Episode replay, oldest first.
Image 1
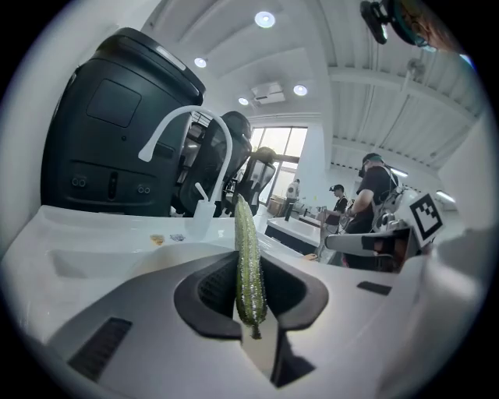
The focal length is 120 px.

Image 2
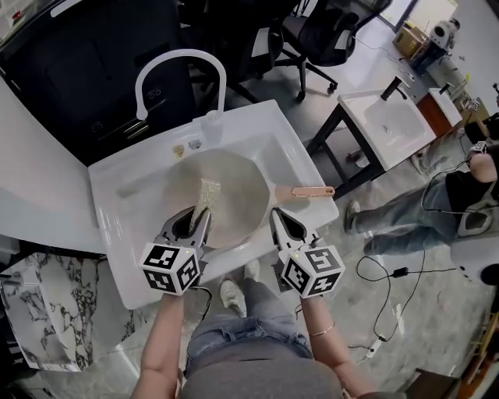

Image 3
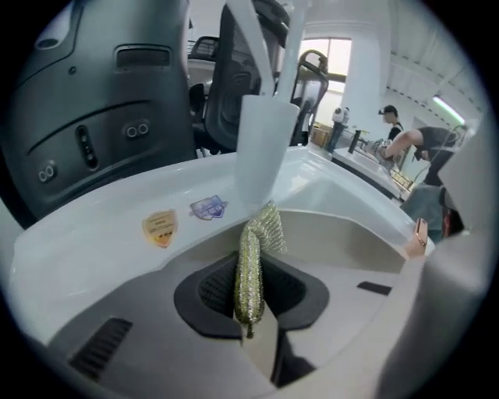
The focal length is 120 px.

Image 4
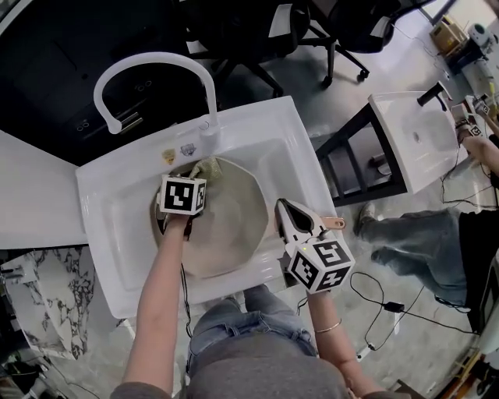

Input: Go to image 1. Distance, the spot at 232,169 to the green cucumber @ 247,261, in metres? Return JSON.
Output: {"answer_m": 0.90}
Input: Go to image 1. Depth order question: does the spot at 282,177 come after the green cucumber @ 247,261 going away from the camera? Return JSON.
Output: {"answer": true}
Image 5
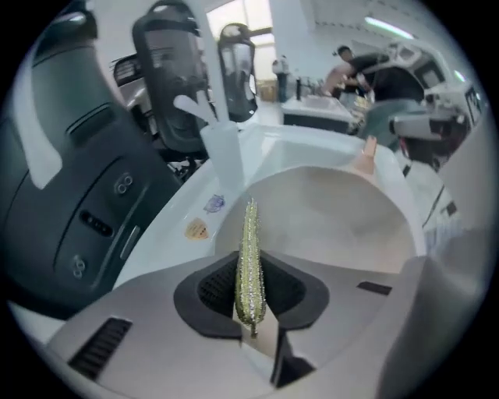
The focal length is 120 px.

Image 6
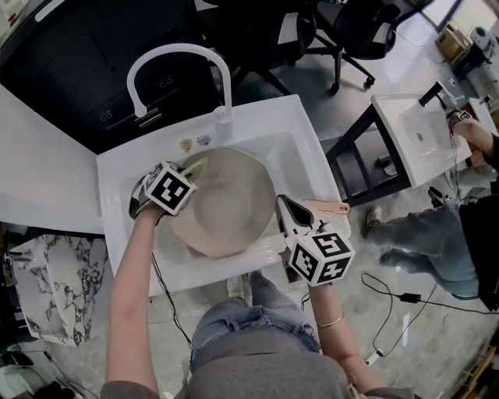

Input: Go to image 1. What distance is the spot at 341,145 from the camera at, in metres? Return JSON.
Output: {"answer_m": 2.42}
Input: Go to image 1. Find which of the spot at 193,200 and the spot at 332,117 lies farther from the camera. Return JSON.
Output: {"answer": "spot at 332,117"}
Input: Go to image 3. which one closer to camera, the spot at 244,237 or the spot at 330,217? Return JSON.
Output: {"answer": "spot at 244,237"}
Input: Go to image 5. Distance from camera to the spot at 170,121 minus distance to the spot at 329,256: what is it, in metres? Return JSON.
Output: {"answer_m": 0.22}
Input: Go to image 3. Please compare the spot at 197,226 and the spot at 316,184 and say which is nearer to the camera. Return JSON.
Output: {"answer": "spot at 197,226"}
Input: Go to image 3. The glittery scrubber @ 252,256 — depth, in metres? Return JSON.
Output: {"answer_m": 0.09}
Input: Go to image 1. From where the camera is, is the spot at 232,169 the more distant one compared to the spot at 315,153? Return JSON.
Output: {"answer": false}
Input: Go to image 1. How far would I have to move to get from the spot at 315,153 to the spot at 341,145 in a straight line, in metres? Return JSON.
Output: {"answer_m": 1.85}
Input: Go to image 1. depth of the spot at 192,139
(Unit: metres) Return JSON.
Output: {"answer_m": 1.12}
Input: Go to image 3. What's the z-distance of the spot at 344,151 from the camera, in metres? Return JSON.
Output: {"answer_m": 0.64}
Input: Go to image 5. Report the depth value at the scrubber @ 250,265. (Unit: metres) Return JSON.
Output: {"answer_m": 0.08}
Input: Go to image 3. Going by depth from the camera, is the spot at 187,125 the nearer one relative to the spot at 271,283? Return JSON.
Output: {"answer": false}
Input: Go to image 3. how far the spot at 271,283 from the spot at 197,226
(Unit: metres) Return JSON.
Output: {"answer_m": 0.09}
